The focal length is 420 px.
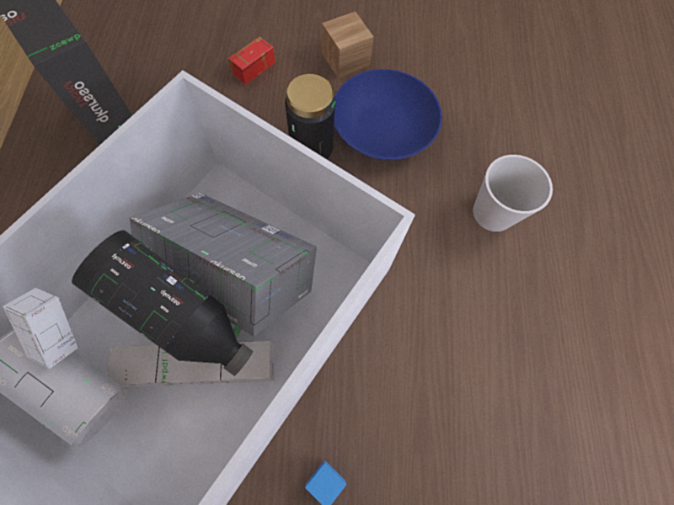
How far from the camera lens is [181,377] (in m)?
0.462

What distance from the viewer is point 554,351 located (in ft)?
1.759

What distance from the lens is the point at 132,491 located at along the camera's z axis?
461mm

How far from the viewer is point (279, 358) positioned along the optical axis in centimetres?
51.8

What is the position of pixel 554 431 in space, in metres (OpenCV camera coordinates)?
(0.260, 0.214, 0.502)

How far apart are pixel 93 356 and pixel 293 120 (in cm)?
38.1

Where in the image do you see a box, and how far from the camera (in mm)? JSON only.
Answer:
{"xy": [169, 371], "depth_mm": 463}

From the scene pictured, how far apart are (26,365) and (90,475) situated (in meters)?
0.148

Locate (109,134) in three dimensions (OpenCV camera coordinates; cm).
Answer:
(-28.9, -15.0, 53.3)

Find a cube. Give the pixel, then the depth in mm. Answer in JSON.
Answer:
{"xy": [325, 484], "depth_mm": 446}

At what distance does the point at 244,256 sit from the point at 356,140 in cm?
29.0

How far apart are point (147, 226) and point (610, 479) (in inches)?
23.50

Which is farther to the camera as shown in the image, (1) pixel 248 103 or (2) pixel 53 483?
(1) pixel 248 103

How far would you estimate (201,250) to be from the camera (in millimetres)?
429

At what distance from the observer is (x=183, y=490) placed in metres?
0.464

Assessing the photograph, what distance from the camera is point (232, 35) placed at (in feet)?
2.317

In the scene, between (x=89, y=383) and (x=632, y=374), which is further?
(x=632, y=374)

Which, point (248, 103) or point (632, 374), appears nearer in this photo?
point (632, 374)

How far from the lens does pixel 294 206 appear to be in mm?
569

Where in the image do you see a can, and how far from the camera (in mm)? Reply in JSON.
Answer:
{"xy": [60, 391], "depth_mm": 396}
